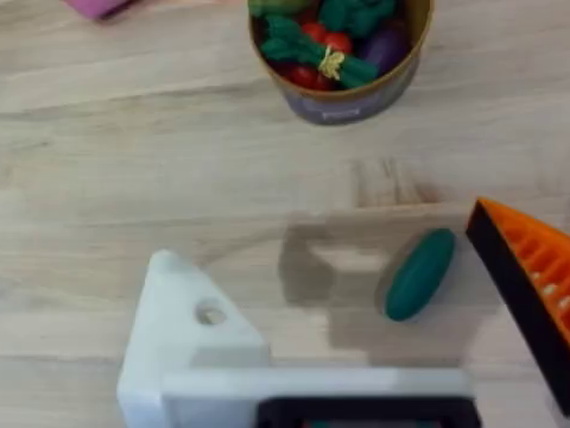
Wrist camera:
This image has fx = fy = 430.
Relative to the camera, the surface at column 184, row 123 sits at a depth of 47.9 cm.
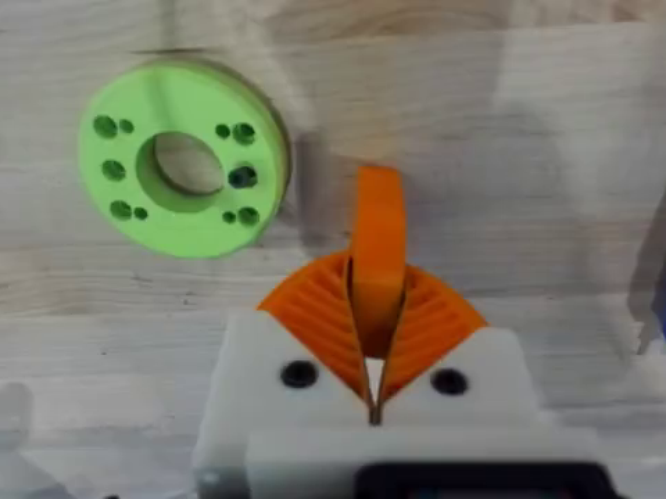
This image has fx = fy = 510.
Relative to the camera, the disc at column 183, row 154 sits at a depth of 23.7 cm.
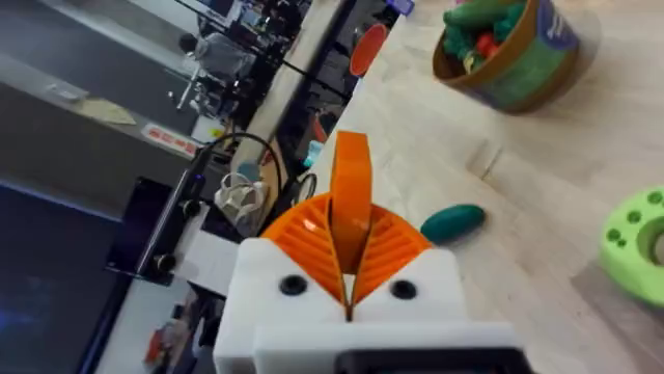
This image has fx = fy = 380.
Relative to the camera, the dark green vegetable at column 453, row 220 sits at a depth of 43.4 cm.
